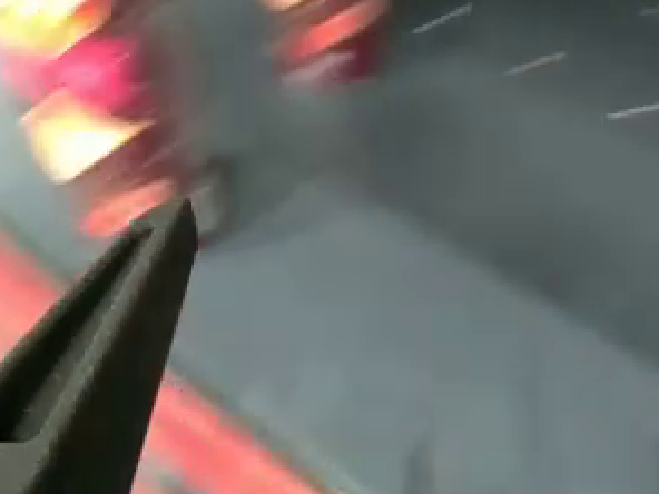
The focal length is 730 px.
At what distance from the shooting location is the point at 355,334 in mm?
352

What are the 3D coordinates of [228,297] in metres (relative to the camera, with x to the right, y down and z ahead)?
(-0.049, 0.025, 0.369)

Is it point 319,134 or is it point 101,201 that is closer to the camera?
point 101,201

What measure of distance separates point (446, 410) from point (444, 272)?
3.02 inches

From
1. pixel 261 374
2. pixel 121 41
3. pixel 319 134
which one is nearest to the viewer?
pixel 121 41

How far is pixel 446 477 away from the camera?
307 mm

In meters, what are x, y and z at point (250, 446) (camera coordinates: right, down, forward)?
(-0.033, 0.087, 0.325)

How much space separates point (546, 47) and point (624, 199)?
0.435ft

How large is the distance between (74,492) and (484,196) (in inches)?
13.43

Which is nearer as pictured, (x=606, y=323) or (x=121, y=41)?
(x=121, y=41)

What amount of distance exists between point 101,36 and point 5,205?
0.511 feet

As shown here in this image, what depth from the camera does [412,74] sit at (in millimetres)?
465

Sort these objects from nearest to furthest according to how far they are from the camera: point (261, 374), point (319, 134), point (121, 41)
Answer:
1. point (121, 41)
2. point (261, 374)
3. point (319, 134)

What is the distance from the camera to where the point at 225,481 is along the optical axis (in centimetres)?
34.0

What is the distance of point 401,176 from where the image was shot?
0.413 m

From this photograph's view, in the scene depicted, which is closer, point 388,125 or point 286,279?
point 286,279

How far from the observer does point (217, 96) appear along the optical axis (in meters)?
0.459

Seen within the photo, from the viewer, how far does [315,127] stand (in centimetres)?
44.0

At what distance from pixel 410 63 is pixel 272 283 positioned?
188 millimetres

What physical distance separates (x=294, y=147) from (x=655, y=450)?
0.829 feet

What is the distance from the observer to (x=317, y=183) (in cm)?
41.2

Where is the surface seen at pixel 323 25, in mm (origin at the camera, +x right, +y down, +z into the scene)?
(-2, -134, 444)

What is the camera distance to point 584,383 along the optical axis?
1.076 ft
